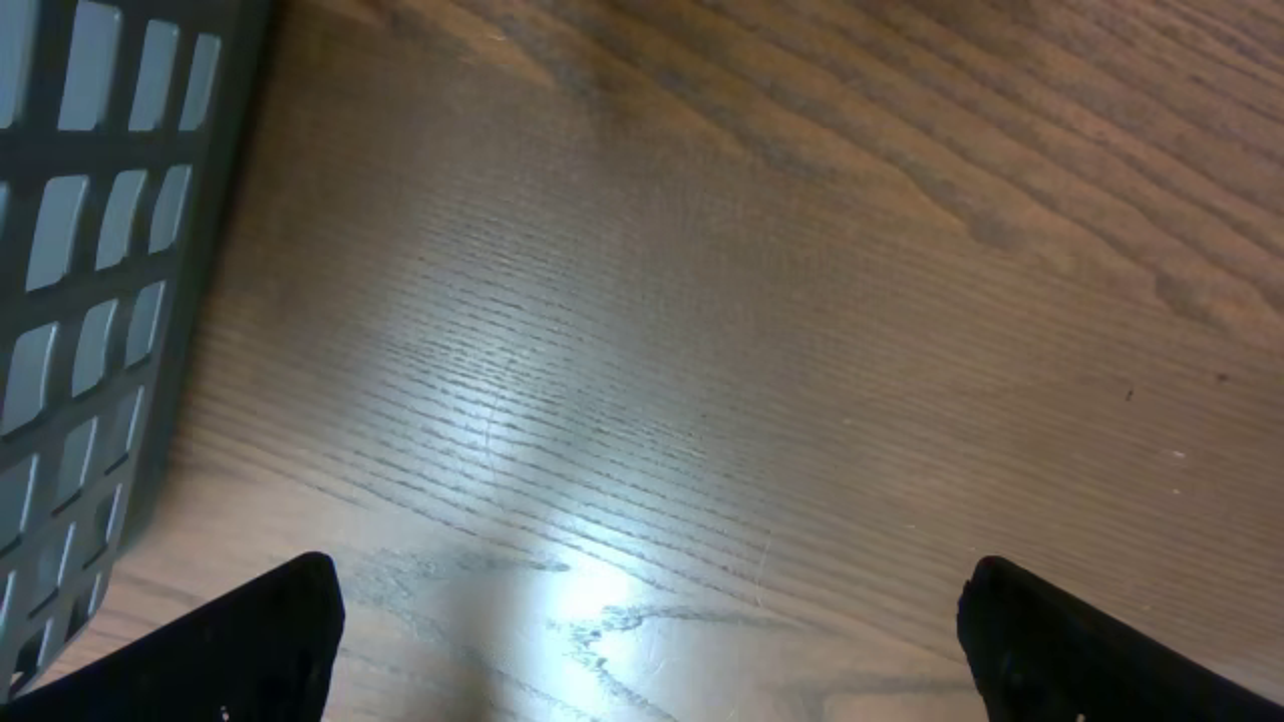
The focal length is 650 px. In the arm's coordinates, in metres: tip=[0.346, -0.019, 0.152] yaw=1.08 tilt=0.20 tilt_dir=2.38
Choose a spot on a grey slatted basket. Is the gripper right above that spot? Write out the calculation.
Grey slatted basket: pixel (83, 239)
Going straight down, the gripper lands at: (621, 340)
Offset right in the picture ≈ -0.126 m
Offset up in the picture ≈ 0.044 m
Picture right, in the arm's axes = (cos(yaw), sin(yaw)) = (cos(1.08), sin(1.08)) = (0.471, 0.882)
Picture up, in the arm's axes = (-sin(yaw), cos(yaw)) = (-0.882, 0.471)
Move = offset right · picture right + offset up · picture up = -0.126 · (0.471, 0.882) + 0.044 · (-0.882, 0.471) = (-0.098, -0.090) m
Goal = tip + move = (0.346, -0.019) + (-0.098, -0.090) = (0.248, -0.109) m
Length of the move = √((-0.098)² + (-0.090)²) = 0.133 m
Lined up (within 0.02 m)? 0.133 ≥ 0.02, so no
